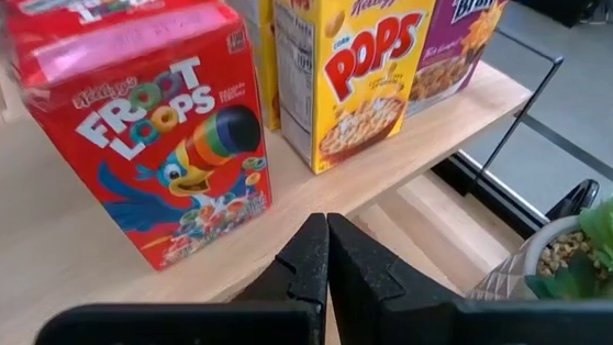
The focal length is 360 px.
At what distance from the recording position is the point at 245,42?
12.0 centimetres

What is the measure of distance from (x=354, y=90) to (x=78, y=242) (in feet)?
0.574

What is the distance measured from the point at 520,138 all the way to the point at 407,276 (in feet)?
5.864

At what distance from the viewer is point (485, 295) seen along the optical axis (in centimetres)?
26.1

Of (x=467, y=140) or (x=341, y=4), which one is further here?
(x=467, y=140)

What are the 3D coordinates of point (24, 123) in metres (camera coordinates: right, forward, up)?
(-0.204, 0.247, 0.035)

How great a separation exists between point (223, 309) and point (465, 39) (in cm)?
24.5

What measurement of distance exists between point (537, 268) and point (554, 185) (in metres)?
1.482

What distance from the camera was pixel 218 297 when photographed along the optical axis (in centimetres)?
18.4

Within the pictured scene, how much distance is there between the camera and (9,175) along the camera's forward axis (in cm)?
22.0

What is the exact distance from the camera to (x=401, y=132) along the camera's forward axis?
25.3 centimetres

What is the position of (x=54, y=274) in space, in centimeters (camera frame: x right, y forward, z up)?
(-13.4, 18.3, -5.4)

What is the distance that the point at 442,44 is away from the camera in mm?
218

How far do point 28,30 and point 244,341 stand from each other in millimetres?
119

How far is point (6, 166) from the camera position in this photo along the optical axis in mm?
224

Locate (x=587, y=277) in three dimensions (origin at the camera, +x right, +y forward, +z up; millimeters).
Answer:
(158, 205, -59)

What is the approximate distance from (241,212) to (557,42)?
8.286 feet

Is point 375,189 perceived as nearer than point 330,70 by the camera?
No

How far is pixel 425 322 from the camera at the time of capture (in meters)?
0.044

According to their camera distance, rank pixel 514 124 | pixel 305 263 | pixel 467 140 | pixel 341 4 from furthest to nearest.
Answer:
pixel 514 124
pixel 467 140
pixel 341 4
pixel 305 263

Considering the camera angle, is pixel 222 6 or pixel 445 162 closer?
pixel 222 6

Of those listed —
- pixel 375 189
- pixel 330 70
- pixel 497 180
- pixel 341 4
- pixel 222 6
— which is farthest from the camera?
pixel 497 180

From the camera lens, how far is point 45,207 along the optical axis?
0.207m
